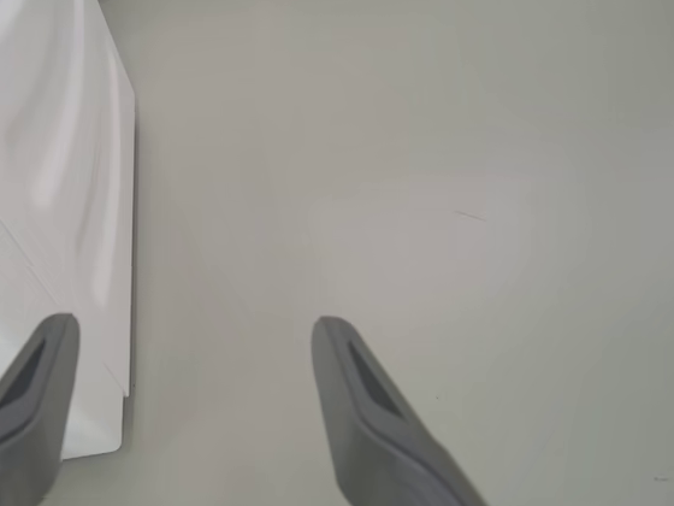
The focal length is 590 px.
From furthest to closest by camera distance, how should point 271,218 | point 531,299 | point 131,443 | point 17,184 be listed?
point 271,218
point 531,299
point 131,443
point 17,184

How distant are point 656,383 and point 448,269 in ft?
0.485

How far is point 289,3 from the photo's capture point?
0.785 metres

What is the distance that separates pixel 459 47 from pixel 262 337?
393 mm

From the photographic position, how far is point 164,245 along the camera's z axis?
532 millimetres

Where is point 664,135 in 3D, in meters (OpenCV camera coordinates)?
(0.256, -0.093, 0.560)

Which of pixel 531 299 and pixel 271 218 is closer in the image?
pixel 531 299

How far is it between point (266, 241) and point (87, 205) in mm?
169

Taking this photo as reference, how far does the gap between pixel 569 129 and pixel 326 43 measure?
11.17 inches

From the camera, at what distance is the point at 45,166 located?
335 millimetres

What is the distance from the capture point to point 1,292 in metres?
0.249

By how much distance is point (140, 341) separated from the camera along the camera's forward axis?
1.516 feet

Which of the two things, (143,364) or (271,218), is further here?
(271,218)

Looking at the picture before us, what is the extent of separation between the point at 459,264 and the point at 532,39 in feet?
0.986

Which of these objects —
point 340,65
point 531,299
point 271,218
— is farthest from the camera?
point 340,65

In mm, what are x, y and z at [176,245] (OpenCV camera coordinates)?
(-146, -8, 531)

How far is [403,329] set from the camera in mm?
455

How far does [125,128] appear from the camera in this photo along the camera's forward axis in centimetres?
59.2

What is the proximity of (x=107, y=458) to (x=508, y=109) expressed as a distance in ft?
1.525

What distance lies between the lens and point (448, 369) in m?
0.432

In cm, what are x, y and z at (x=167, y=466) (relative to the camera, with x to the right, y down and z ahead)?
(-11.5, 15.0, 39.2)

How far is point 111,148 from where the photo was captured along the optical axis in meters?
0.517
